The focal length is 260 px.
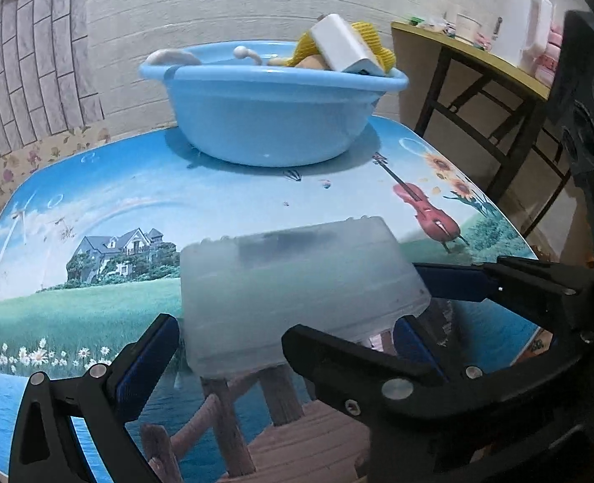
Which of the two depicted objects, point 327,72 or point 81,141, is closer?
point 327,72

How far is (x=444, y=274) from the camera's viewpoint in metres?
0.120

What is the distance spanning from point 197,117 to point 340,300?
163 mm

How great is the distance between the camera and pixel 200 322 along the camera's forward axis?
0.095 meters

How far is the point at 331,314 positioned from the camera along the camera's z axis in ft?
0.343

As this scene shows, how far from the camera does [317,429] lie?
9.1 cm

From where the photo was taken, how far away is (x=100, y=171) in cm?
20.1

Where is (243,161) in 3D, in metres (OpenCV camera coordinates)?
(-0.043, -0.065, 0.198)

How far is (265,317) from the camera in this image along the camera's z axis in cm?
10.0

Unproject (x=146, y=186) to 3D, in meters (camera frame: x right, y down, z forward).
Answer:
(-0.129, -0.048, 0.189)

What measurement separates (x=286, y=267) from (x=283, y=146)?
10.8 centimetres

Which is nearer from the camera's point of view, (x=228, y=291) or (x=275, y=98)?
(x=228, y=291)

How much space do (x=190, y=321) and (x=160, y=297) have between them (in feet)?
0.148

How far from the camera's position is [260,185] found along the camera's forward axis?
199 millimetres

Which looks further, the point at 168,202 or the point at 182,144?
the point at 182,144

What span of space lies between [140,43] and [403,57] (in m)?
0.815

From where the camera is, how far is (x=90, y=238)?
14.5 cm

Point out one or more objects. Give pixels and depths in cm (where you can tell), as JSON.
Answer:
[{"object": "white box", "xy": [346, 43], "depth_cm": 11.9}, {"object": "wooden side table", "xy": [470, 58]}, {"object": "frosted translucent plastic box", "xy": [295, 291], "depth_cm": 10.9}, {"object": "light blue basin", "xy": [271, 112], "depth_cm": 15.2}, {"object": "picture-printed table", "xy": [75, 254], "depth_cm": 13.4}]
